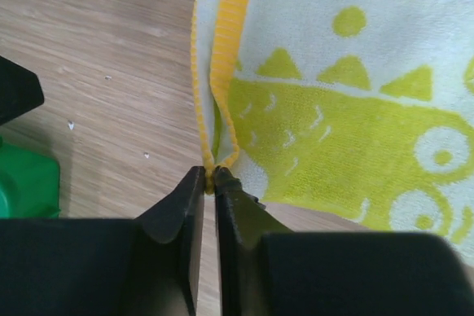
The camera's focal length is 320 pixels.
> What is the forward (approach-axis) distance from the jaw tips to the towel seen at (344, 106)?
About 30 millimeters.
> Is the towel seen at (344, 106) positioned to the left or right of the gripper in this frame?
Right.
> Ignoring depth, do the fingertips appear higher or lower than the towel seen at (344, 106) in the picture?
Lower.
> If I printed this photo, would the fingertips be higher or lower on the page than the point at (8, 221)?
Higher.
